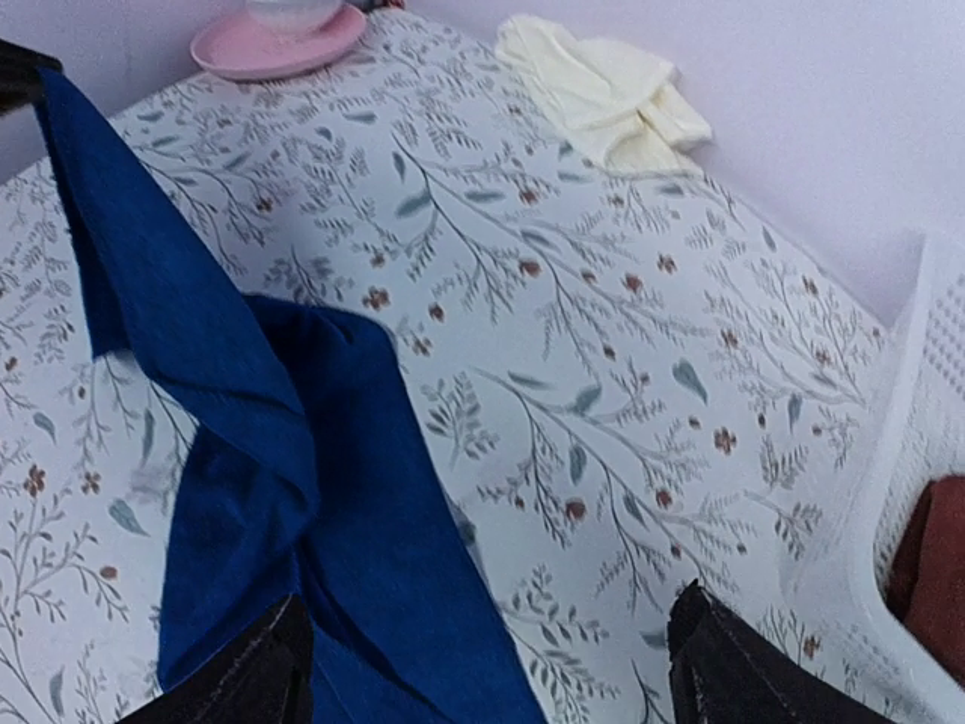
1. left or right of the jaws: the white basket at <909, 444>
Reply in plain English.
In the photo, the white basket at <909, 444> is found to the right of the gripper.
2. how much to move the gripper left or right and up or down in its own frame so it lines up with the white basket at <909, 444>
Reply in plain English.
The in-plane displacement from the gripper axis to the white basket at <909, 444> amounts to 334 mm to the right and 103 mm down.
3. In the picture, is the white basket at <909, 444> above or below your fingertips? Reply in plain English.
In the picture, the white basket at <909, 444> is above the fingertips.
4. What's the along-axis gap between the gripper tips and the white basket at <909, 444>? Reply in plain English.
The approach-axis offset between the TCP and the white basket at <909, 444> is 183 mm.
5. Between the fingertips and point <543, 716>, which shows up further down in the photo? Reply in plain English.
In the photo, point <543, 716> appears further down.
